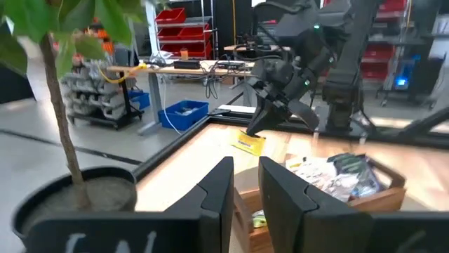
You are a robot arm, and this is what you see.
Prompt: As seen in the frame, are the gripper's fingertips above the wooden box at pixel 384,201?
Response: yes

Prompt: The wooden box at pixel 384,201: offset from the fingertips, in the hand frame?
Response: 20.3 cm to the right; 14.2 cm down; 15.8 cm forward

